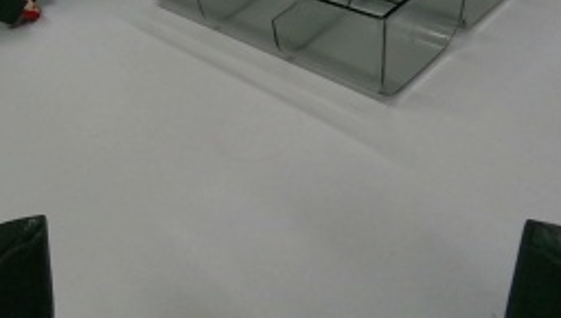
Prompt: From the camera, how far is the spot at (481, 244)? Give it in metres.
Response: about 0.163 metres

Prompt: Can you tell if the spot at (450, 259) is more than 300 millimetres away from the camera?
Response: no

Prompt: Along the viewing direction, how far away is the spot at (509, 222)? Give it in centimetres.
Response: about 16.8 centimetres

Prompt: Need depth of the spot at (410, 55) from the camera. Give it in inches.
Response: about 8.3 inches

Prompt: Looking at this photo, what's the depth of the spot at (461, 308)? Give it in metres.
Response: about 0.149 metres

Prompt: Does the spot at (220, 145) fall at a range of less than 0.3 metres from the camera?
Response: yes

